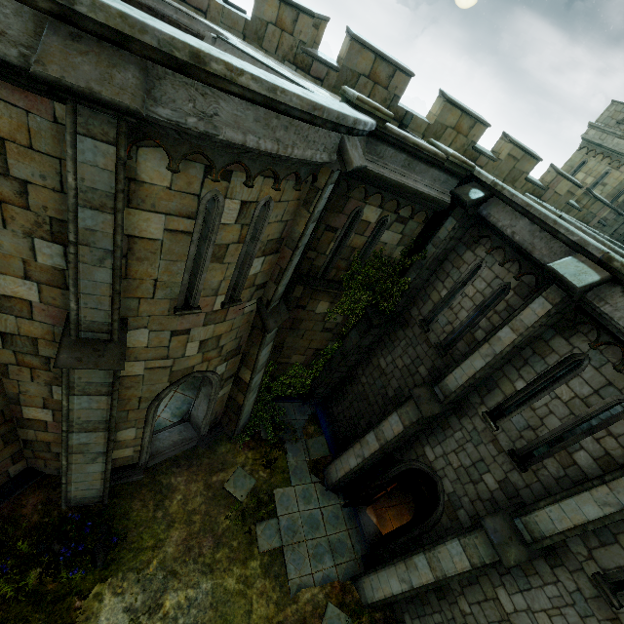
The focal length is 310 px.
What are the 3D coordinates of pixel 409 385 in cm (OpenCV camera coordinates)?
(309, 234, 993)

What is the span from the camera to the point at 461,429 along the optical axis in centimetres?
827

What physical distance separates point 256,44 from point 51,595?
15.5 m

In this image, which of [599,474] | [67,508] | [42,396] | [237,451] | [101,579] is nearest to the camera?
[599,474]

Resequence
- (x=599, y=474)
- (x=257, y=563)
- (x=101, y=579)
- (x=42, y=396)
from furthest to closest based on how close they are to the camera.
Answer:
(x=257, y=563) > (x=101, y=579) > (x=42, y=396) > (x=599, y=474)

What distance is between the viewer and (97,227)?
4.25 m

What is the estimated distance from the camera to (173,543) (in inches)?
335

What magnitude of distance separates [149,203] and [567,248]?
7.92m

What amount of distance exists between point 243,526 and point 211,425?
127 inches

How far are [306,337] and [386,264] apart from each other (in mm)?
3861

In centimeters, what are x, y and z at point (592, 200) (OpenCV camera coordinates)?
(1440, -574, 1603)

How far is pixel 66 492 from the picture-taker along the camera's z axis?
25.1 feet

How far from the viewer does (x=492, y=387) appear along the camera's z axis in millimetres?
7707

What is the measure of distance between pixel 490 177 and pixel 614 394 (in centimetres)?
554

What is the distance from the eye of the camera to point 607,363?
5.88 meters

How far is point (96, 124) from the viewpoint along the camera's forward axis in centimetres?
347

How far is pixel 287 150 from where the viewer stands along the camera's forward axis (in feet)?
15.4

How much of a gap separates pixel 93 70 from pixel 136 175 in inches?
51.5

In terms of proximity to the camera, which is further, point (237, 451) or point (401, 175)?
point (237, 451)

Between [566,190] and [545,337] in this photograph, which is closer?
[545,337]

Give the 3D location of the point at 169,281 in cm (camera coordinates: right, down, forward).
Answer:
(-258, -55, 563)

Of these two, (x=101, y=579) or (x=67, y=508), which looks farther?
(x=67, y=508)

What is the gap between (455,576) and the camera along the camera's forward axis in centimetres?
701
